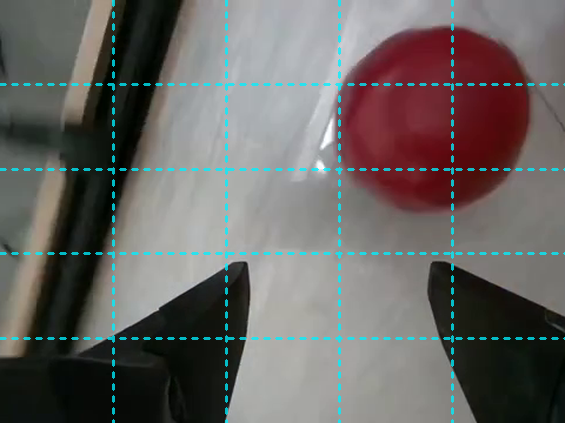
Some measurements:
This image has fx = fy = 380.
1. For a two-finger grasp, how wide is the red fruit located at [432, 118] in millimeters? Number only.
65
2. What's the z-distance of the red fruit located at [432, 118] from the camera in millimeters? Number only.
121
